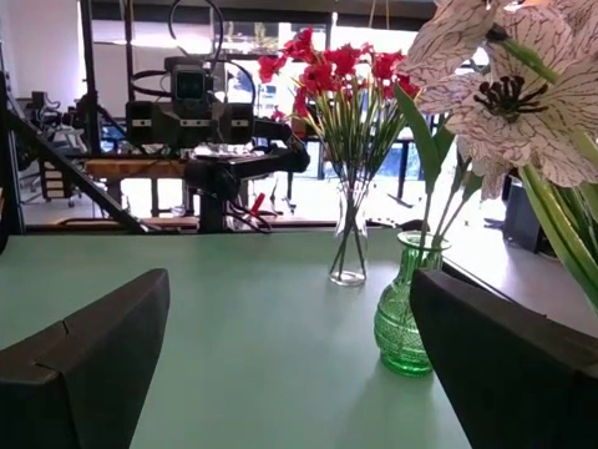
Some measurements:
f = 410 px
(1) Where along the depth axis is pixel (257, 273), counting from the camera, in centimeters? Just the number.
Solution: 61.5
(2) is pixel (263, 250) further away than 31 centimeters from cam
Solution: yes
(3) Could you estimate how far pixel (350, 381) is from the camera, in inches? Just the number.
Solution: 15.2
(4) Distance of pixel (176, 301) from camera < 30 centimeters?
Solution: no
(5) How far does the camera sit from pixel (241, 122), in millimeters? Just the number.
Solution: 615
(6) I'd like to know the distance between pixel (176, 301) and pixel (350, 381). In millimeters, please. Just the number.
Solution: 247
